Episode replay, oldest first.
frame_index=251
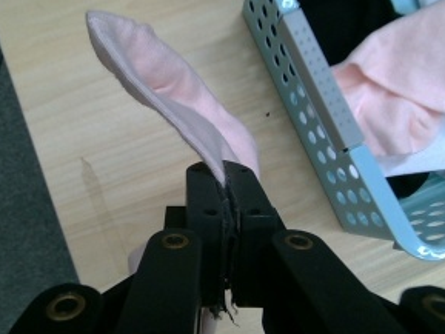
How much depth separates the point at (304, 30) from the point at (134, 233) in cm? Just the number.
5
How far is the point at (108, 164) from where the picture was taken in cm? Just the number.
24
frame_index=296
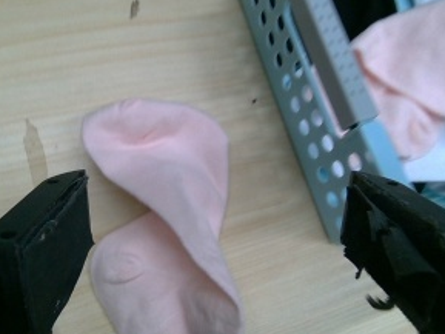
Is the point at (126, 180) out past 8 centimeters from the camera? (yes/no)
Yes.
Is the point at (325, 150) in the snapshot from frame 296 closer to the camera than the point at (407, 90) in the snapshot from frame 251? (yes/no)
Yes.
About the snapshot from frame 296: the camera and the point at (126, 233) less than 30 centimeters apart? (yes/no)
Yes.
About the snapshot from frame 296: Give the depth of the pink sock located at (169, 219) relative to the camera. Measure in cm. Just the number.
18
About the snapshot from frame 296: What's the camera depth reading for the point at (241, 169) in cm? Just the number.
22
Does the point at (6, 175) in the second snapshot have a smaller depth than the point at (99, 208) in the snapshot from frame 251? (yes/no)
Yes.
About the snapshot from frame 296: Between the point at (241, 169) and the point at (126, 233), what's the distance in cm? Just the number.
8
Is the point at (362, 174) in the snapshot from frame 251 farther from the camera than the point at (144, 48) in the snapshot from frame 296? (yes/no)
No.
